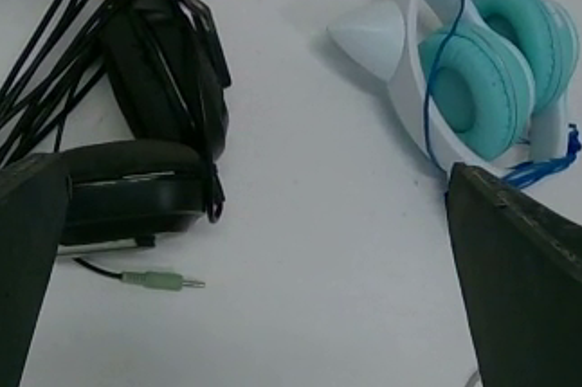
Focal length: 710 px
[request] With x increasing rightward in the image, would sorting the list [the black headset, the headphones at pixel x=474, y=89] by ascending x leave it unchanged?
[reply] yes
[request] Setting something down next to the black headset but not between the black headset and the headphones, which side of the black headset should it go, right or left?
[reply] left
